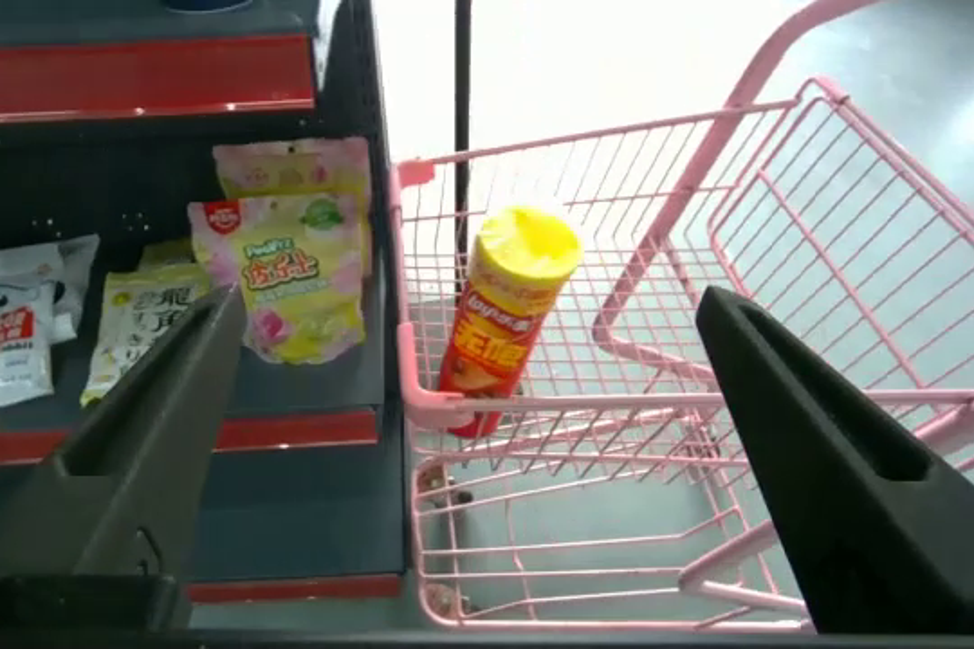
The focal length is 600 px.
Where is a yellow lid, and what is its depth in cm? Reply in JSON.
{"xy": [527, 242], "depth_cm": 38.7}
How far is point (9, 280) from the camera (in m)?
0.739
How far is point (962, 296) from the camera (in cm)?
144.1
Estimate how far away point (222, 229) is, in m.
0.611
